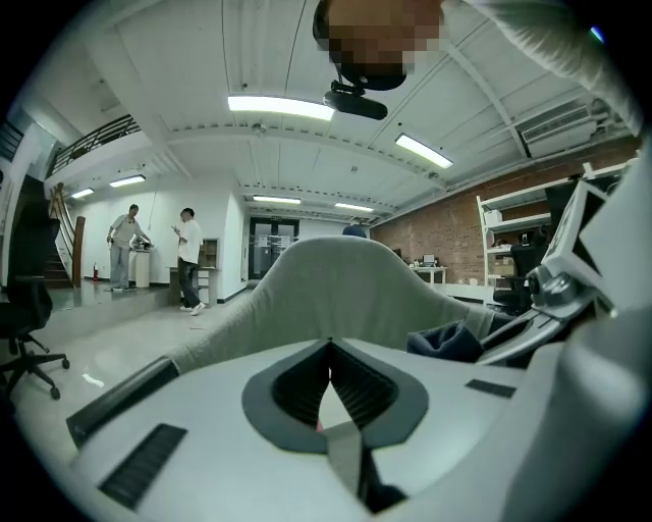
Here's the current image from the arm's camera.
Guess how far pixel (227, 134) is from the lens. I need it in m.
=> 1.608m.
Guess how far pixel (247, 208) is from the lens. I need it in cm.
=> 414.9cm.
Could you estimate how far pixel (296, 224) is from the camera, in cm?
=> 474.8cm.
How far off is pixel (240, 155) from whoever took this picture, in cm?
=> 232.1cm.
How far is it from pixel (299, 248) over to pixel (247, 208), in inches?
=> 186.3in.
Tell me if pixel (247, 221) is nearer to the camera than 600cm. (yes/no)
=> Yes.
